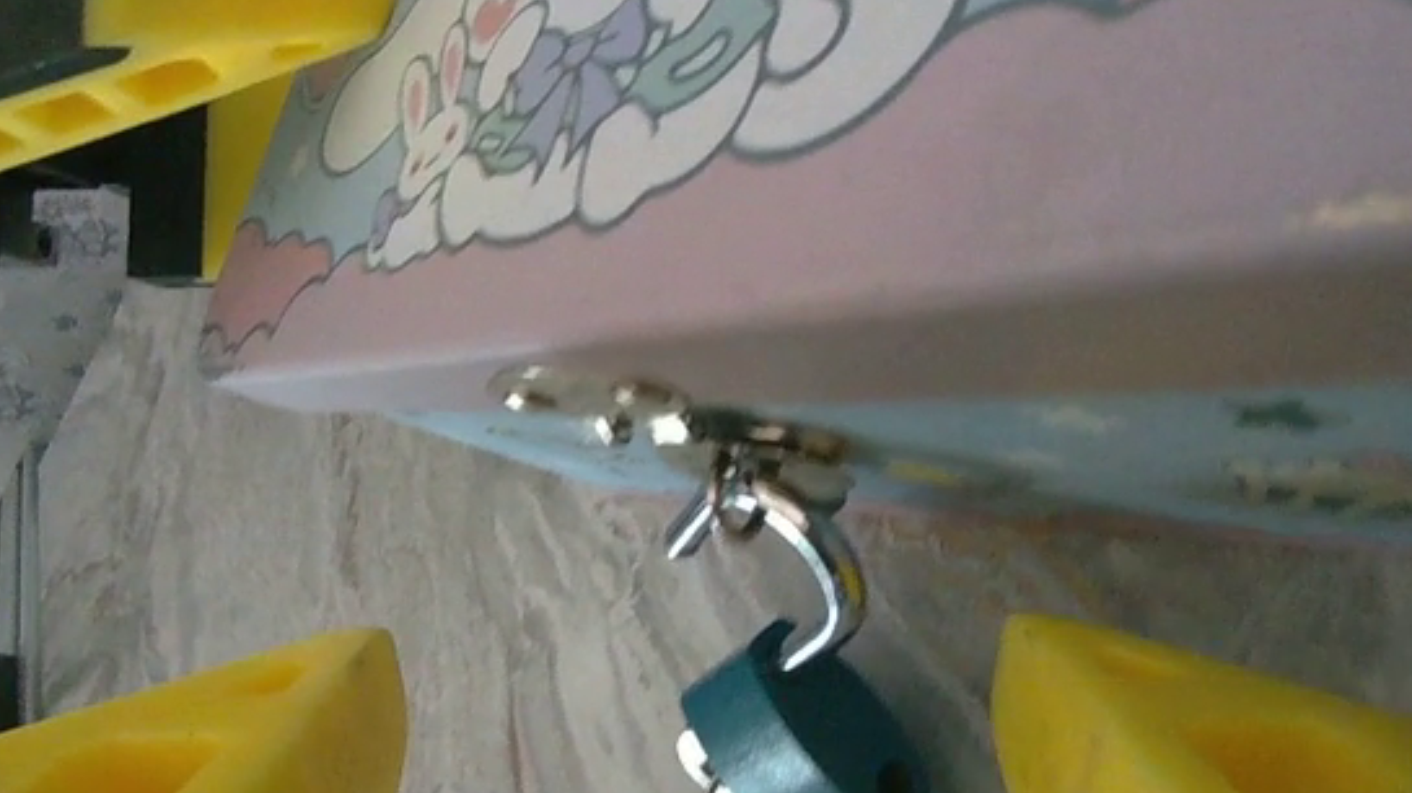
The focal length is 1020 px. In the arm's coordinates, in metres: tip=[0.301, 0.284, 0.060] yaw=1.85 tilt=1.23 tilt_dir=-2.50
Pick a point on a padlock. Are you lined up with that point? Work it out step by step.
Padlock: pixel (801, 750)
Where the gripper would land if lowered vertically: (885, 721)
Offset right in the image ≈ -0.005 m
Offset up in the image ≈ -0.003 m
Image right, in the arm's axes = (cos(yaw), sin(yaw)) = (cos(1.85), sin(1.85)) = (-0.276, 0.961)
Image up, in the arm's axes = (-sin(yaw), cos(yaw)) = (-0.961, -0.276)
Move = offset right × image right + offset up × image up = -0.005 × (-0.276, 0.961) + (-0.003) × (-0.961, -0.276) = (0.004, -0.004) m
Target = tip + move = (0.301, 0.284) + (0.004, -0.004) = (0.305, 0.280) m
Distance to move = √(0.004² + (-0.004)²) = 0.006 m
Lined up (within 0.02 m)? 0.006 < 0.02, so yes
